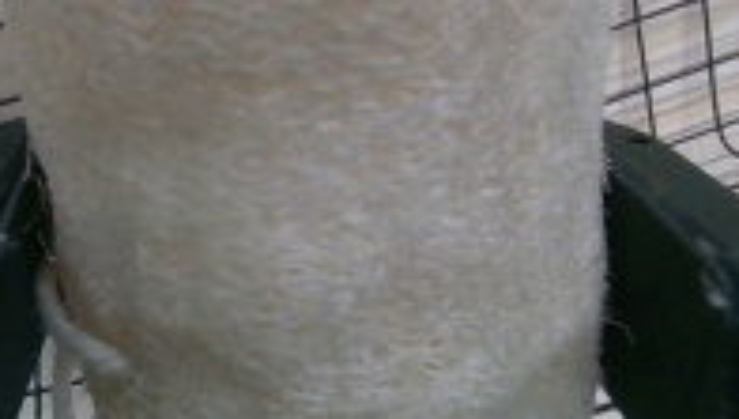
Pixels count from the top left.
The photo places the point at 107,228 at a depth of 0.059 meters.
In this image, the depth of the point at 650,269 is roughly 0.081 meters.
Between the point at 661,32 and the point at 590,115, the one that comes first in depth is the point at 590,115.
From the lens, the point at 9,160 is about 0.081 meters away.
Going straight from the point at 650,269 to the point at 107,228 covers 0.050 meters.
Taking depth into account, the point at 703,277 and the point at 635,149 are 0.021 meters apart.
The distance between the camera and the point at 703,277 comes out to 0.074 meters.
